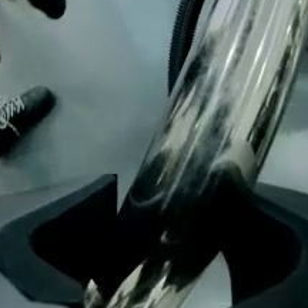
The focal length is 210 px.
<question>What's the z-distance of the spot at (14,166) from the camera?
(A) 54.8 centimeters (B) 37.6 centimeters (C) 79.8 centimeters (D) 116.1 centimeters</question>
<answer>A</answer>
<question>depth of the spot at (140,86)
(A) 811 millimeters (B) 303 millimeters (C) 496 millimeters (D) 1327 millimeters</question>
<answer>C</answer>
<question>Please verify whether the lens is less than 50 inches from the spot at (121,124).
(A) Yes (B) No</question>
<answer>A</answer>
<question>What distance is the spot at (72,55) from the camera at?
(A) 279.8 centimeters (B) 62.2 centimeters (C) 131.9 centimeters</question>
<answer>B</answer>
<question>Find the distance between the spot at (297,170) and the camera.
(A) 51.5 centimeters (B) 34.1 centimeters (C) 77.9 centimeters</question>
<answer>B</answer>
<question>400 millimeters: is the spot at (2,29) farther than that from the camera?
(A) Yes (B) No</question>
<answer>A</answer>
